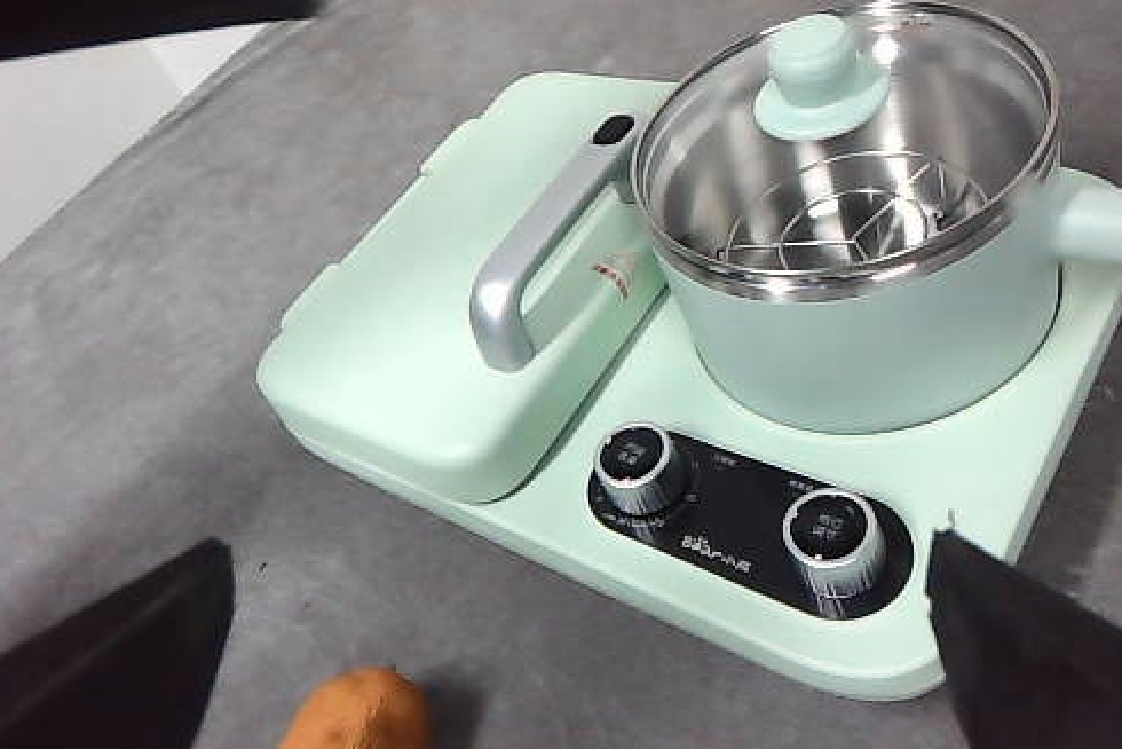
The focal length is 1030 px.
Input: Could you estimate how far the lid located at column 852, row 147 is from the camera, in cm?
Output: 39.0
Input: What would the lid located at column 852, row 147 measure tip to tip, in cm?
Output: 15.4
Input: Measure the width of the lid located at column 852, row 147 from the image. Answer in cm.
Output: 9.9
